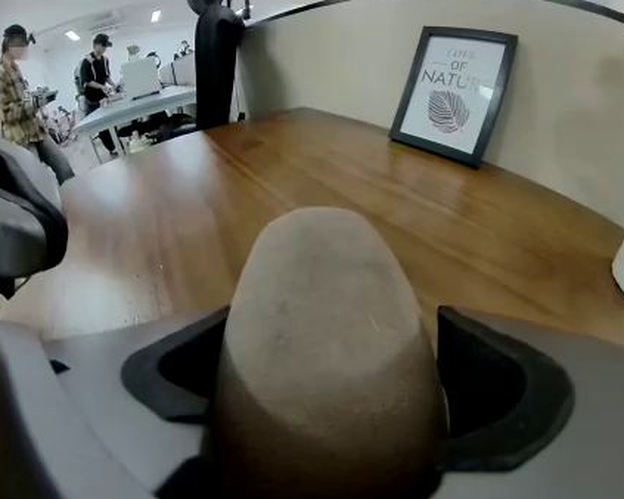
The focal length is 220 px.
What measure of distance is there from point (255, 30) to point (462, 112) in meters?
0.744

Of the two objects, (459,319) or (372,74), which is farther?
(372,74)

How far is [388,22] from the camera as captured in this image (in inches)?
9.81

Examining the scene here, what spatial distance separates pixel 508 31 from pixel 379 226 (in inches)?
13.13

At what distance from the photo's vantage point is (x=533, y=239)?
0.485ft

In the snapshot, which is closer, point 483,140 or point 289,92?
point 483,140

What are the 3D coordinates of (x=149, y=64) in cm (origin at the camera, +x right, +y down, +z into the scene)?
(-122.7, -122.9, 107.2)

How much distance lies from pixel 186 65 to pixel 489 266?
2.177 meters

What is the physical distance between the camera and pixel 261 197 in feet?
0.734

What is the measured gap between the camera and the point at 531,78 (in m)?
0.152

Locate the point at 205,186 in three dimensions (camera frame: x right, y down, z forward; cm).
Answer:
(-12.9, -7.1, 25.1)

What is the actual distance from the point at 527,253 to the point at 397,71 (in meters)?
0.355

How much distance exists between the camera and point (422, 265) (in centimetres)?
14.9

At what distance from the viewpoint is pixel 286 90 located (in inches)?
21.33

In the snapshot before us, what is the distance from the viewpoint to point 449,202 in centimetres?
19.4

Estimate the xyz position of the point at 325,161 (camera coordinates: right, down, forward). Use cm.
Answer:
(1.6, -11.3, 27.2)

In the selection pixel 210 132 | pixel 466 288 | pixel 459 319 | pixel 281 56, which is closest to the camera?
pixel 459 319

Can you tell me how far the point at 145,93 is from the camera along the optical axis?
1180mm

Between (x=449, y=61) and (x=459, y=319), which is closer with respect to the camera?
(x=459, y=319)

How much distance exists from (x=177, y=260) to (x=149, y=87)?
1.869 meters

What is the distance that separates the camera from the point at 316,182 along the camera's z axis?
0.237 m

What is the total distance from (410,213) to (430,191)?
5.2cm

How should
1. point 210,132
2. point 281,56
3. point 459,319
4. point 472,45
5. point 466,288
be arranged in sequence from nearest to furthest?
point 459,319 → point 466,288 → point 472,45 → point 210,132 → point 281,56
